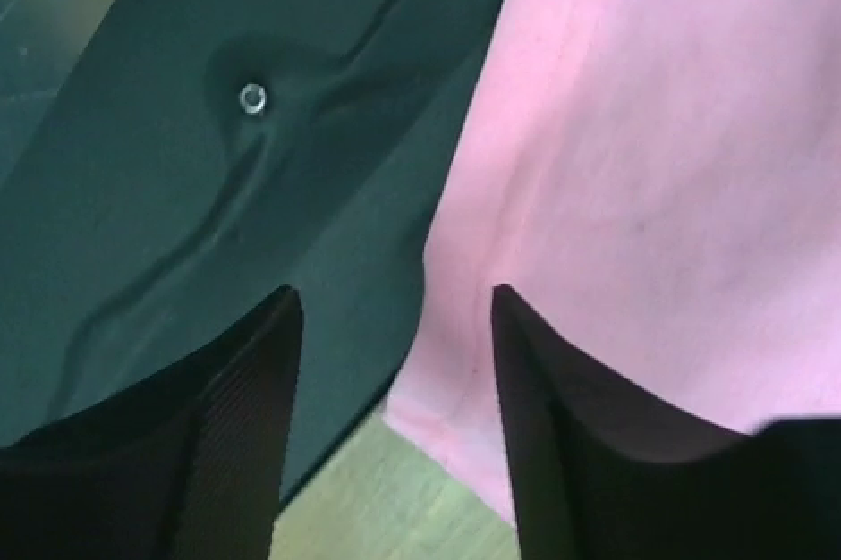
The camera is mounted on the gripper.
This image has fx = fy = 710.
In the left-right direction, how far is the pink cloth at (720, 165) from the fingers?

Right 7.6 centimetres

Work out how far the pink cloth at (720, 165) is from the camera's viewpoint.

16.5 centimetres

